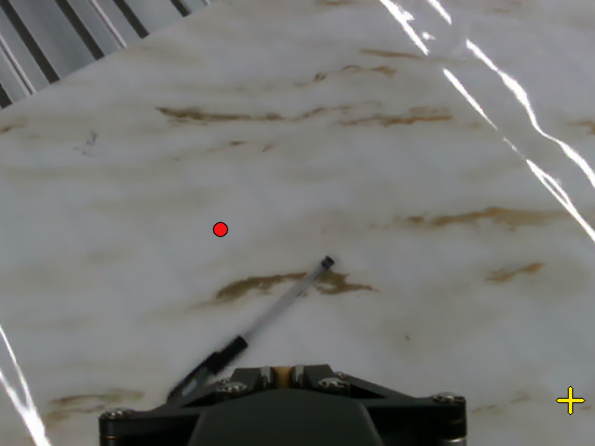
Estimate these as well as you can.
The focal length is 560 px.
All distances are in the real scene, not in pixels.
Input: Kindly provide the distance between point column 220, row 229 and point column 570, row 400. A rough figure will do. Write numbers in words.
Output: Twenty-seven centimetres
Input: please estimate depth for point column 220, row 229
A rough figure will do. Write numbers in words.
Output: Forty centimetres
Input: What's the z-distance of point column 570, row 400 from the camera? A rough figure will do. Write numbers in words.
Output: Thirty-eight centimetres
